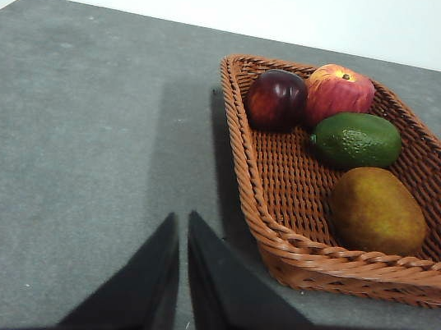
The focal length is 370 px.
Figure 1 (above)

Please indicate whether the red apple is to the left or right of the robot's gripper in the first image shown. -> Right.
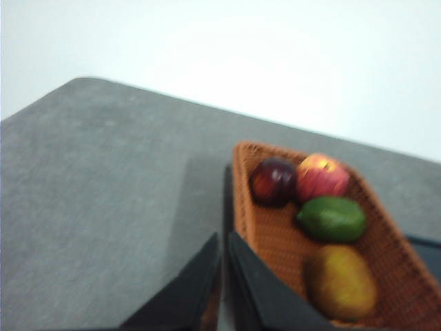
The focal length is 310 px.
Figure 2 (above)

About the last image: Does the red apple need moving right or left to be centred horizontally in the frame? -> Left.
